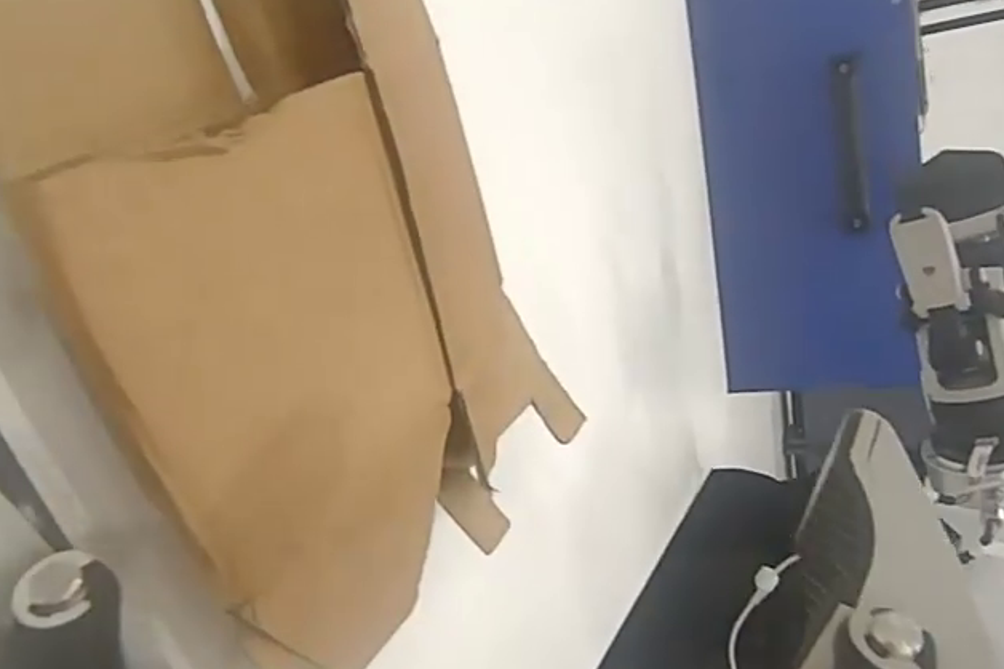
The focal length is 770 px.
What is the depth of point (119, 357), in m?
0.118
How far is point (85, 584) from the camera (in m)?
0.083
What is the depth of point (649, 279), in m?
0.448
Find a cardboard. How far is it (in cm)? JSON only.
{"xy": [270, 269], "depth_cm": 14.5}
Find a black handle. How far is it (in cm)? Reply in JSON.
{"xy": [852, 181], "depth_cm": 58.4}
